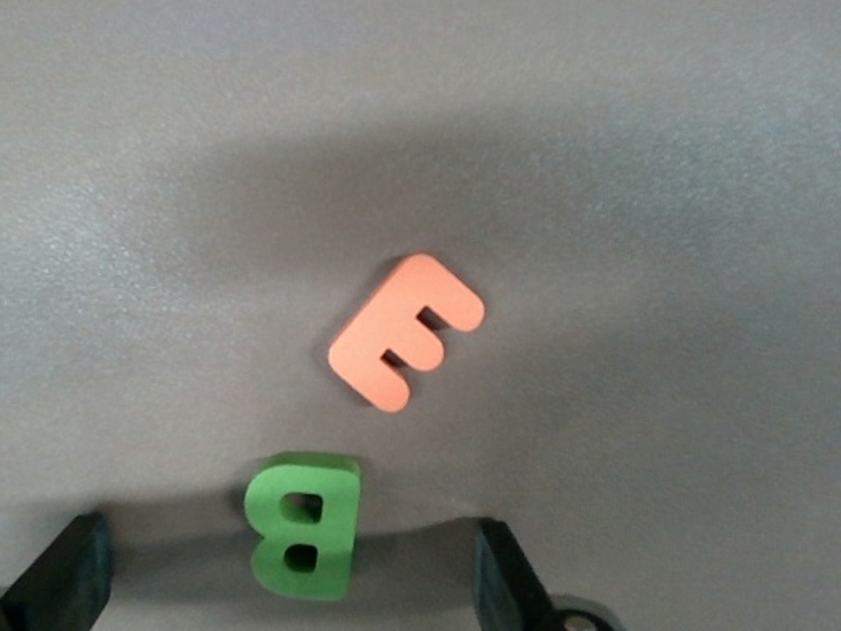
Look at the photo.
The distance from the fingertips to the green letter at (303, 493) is 0.03 m.
